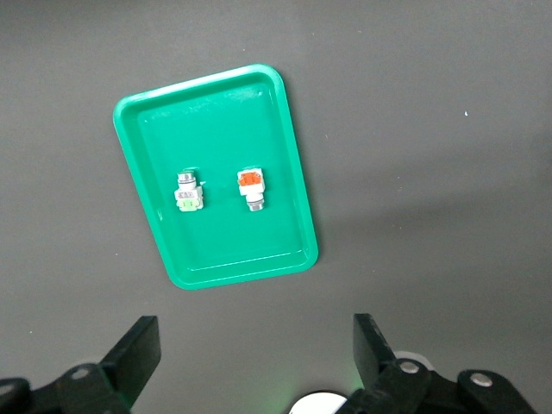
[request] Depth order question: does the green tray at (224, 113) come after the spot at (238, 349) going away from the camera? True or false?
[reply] false
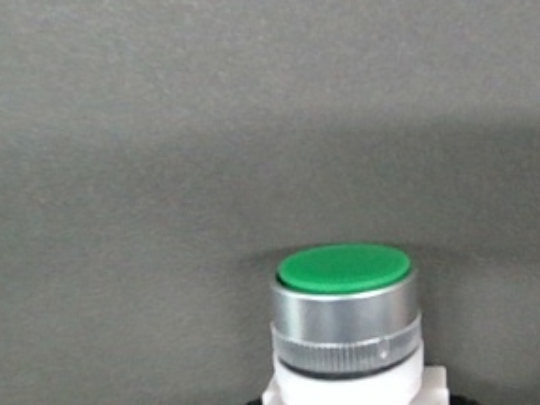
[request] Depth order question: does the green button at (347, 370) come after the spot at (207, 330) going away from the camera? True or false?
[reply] false
